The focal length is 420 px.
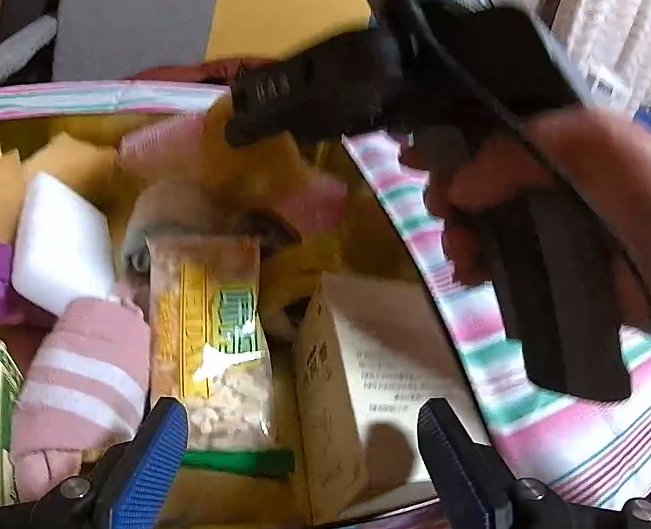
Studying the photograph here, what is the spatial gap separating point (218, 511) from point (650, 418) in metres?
0.339

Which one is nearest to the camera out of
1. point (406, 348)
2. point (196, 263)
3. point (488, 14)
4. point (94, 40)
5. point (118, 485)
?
point (118, 485)

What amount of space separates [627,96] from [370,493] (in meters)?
1.477

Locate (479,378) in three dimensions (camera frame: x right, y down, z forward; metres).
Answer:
(0.096, 0.069, 0.242)

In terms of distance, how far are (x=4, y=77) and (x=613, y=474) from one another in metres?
0.931

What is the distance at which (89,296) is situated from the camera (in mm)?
159

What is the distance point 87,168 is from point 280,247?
154 millimetres

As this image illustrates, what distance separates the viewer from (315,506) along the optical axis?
146mm

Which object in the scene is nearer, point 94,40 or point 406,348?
point 406,348

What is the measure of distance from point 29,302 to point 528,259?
209 millimetres

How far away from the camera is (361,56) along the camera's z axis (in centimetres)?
11.4

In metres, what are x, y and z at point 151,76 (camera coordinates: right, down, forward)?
(-0.305, -0.342, 0.657)

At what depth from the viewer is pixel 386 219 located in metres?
0.229

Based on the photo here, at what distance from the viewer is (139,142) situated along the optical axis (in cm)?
25.8

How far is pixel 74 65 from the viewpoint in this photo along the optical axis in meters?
0.790

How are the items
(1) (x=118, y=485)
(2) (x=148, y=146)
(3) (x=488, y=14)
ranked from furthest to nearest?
(2) (x=148, y=146) > (3) (x=488, y=14) > (1) (x=118, y=485)

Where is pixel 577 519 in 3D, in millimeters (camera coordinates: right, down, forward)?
(53, 51, 64)

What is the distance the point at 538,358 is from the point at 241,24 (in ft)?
3.226

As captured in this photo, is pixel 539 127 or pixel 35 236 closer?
pixel 539 127

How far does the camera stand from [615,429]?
0.769 feet

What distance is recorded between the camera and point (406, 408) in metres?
0.134

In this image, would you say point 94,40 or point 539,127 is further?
point 94,40

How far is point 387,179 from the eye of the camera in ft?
1.322
